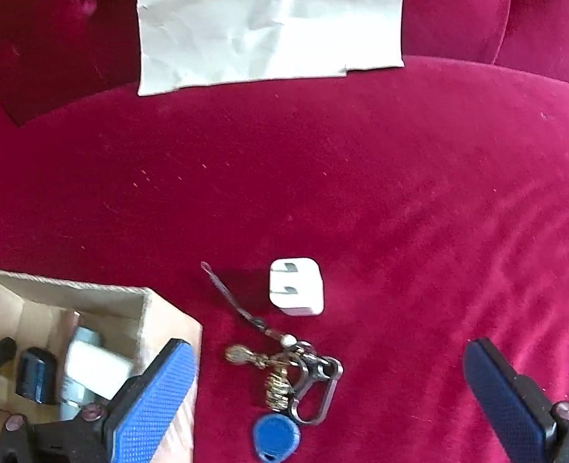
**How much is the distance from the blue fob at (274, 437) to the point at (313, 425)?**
1.0 inches

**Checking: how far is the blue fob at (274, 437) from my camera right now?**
6.5 inches

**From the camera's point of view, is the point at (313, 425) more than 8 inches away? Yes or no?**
No

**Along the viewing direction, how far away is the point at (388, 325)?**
7.4 inches

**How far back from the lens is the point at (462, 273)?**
7.6 inches

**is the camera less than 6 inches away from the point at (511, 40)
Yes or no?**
No

